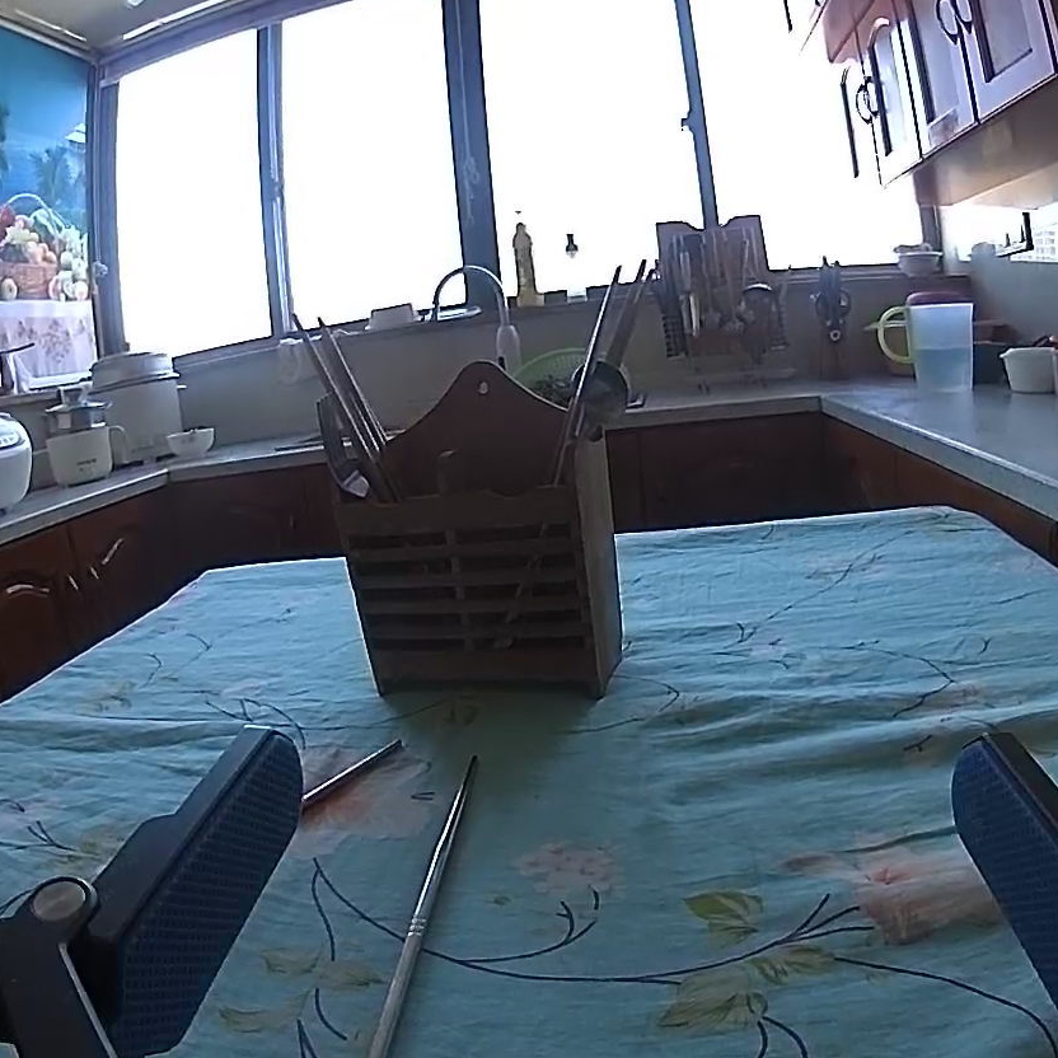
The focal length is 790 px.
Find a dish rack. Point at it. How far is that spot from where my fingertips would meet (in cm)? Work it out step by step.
Where the fingertips would meet: at (627, 720), depth ≈ 12.9 cm
Dish rack: at (488, 566), depth ≈ 39.2 cm
Forward = object depth - fingertip depth = 39.2 - 12.9 = 26.3 cm
Right of the fingertips ≈ -6.8 cm
Down from the fingertips ≈ -0.5 cm
Total distance = √(forward² + right² + down²) = √(26.3² + (-6.8)² + (-0.5)²) = 27.2 cm
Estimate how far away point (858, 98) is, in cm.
160.8
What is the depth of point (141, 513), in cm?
138.5
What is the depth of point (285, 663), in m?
0.472
